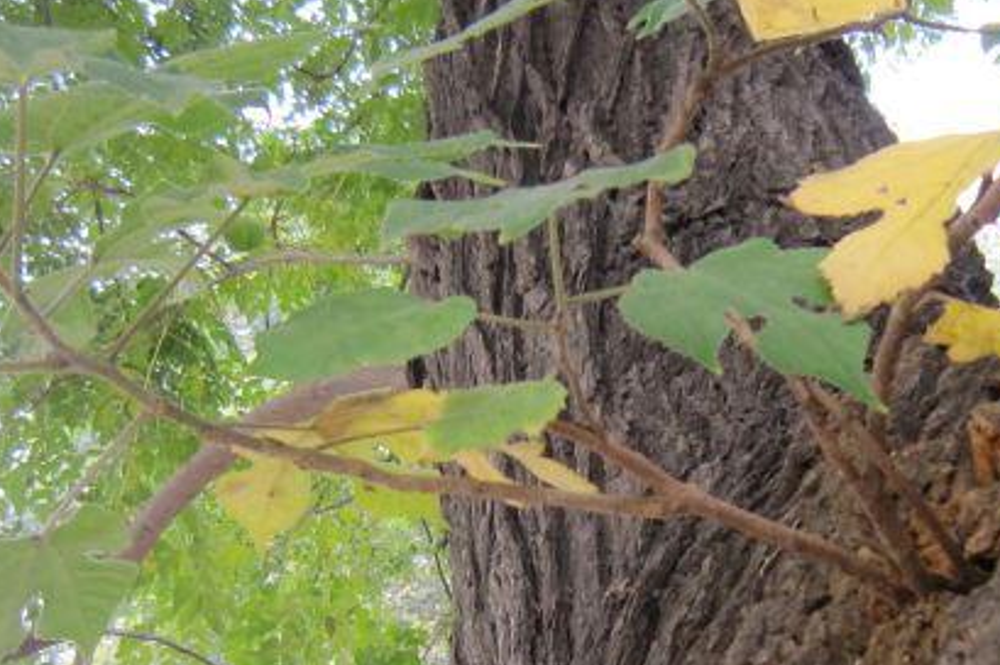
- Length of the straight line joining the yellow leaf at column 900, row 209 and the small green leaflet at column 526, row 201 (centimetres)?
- roughly 11.0cm
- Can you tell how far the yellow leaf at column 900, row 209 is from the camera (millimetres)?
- I'd say 517mm.
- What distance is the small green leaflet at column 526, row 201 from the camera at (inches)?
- Roughly 20.9in.
